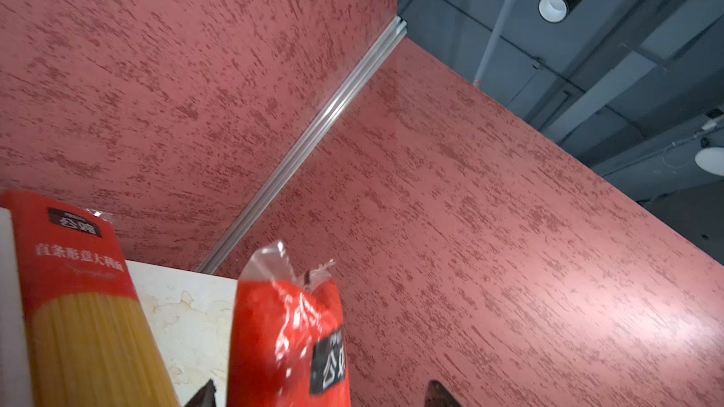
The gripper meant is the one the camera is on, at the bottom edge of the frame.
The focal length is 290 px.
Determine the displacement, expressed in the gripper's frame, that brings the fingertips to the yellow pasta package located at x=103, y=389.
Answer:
12.5 cm left, 6.3 cm down, 4.8 cm forward
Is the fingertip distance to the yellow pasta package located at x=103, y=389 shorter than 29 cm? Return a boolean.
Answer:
True
